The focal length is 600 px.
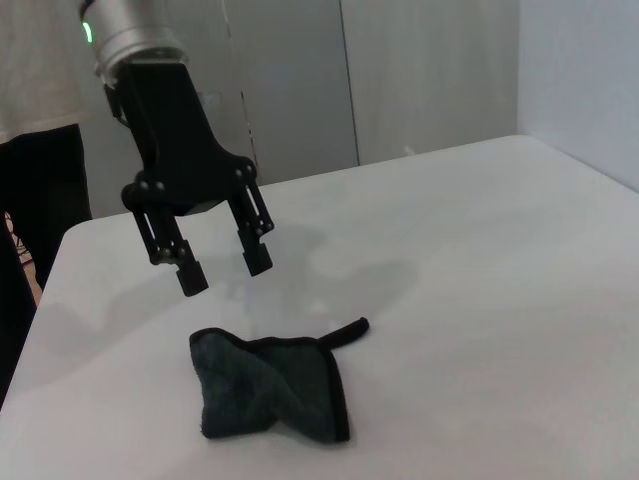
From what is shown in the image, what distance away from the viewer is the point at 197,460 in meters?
0.38

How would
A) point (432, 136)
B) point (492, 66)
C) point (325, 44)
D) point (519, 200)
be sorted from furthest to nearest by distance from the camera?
point (325, 44), point (432, 136), point (492, 66), point (519, 200)

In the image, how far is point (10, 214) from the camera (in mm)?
1256

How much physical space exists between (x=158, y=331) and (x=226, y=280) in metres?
0.08

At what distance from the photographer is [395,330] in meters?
0.46

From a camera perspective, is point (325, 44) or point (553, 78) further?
point (325, 44)

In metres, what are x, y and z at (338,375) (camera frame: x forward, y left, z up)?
(0.410, -0.009, -0.091)

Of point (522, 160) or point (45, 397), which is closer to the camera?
point (45, 397)

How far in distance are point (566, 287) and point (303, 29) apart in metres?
1.58

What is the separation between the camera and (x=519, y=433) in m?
0.36

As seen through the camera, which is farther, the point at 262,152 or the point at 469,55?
the point at 262,152

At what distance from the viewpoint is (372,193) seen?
0.68m

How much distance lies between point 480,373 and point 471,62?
86.4cm

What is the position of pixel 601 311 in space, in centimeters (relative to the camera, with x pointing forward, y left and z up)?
(45.6, -20.6, -5.2)

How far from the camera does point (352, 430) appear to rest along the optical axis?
1.249 ft

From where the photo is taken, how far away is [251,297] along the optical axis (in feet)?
1.73

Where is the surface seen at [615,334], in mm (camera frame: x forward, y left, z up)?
(431, -204, -65)

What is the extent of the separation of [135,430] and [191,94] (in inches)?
8.87

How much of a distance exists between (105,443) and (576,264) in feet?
1.28

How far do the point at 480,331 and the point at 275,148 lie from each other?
1.66 m

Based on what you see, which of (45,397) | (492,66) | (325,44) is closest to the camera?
(45,397)

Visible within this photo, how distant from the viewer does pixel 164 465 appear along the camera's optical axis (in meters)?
0.38

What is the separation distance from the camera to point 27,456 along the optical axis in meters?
0.40
